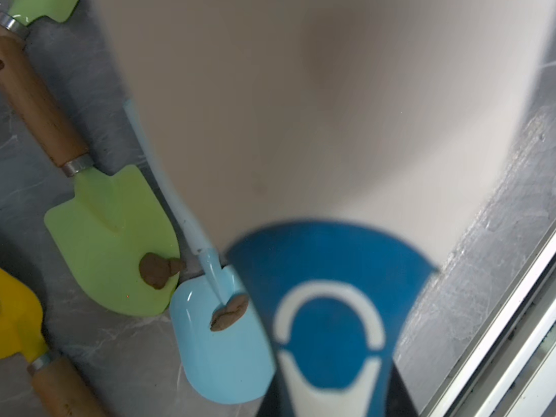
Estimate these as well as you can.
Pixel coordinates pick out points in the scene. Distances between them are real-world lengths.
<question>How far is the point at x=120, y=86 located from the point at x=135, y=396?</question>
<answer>Looks like 21.0 cm.</answer>
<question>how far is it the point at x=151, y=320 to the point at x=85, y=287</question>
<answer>Straight line: 4.9 cm.</answer>
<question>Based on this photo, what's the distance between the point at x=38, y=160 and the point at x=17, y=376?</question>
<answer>14.9 cm or so.</answer>
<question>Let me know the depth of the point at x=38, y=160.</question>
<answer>That's 27.9 cm.</answer>
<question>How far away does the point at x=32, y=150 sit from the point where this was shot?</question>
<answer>27.9 cm from the camera.</answer>
